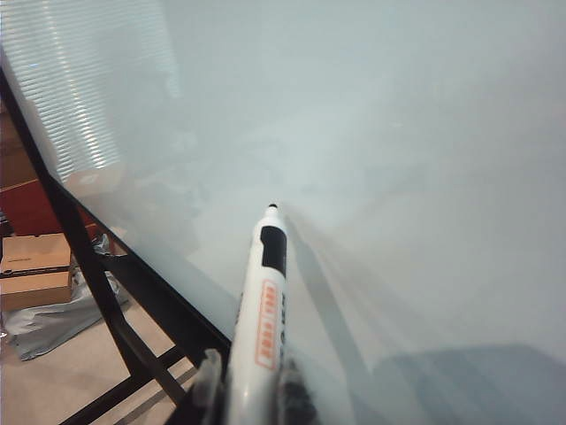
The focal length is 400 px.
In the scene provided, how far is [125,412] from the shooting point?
1428 mm

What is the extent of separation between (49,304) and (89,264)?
98.6 centimetres

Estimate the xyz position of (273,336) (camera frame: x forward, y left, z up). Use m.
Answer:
(0.112, 0.004, -0.035)

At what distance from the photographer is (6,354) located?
1.828 metres

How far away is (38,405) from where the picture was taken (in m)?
1.563

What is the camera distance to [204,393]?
0.082 m

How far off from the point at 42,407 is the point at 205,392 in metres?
1.890

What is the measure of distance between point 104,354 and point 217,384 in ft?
6.441

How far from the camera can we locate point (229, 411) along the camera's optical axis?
91mm

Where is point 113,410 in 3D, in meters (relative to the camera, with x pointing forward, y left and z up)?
(1.435, 0.619, -0.707)

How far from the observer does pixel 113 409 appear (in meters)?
1.439

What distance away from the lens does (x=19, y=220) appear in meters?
2.351

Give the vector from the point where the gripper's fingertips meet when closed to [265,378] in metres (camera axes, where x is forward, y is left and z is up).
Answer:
(0.004, -0.003, -0.004)

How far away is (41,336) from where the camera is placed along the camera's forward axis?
1915mm

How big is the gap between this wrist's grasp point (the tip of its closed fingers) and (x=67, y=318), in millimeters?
2236

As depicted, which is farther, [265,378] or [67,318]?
[67,318]

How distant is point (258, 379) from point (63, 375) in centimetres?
196.4

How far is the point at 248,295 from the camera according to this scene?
0.408 ft

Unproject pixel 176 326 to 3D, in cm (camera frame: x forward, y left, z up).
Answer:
(42.9, 11.9, -12.2)

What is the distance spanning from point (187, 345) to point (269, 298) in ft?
1.035

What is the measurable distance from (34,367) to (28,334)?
19.5 centimetres
